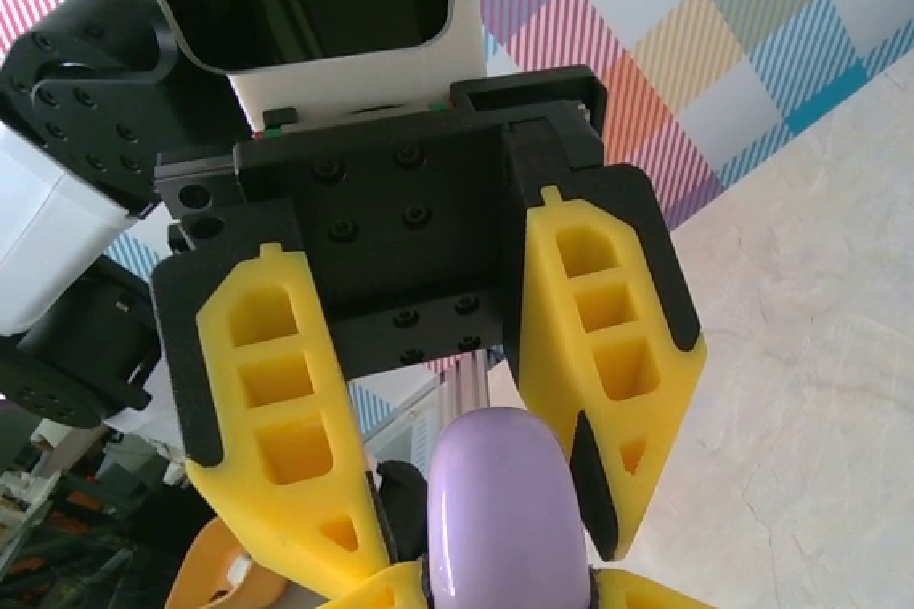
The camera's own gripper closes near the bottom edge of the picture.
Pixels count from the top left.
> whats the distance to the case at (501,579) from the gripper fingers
2.1 centimetres
